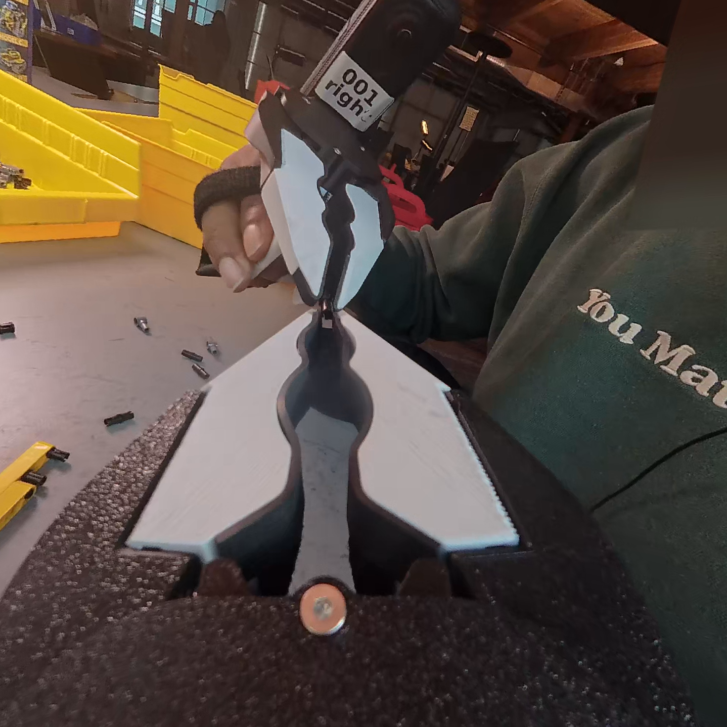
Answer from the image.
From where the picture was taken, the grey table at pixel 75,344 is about 27 cm away.
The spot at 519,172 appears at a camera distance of 37 cm.
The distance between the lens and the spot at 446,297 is 42 cm.
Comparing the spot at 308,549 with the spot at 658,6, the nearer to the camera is the spot at 308,549.
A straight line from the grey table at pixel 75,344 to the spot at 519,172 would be 39 cm long.
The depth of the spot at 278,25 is 457 cm.
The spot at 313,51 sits 476 cm from the camera.
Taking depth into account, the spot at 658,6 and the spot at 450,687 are 457 cm apart.
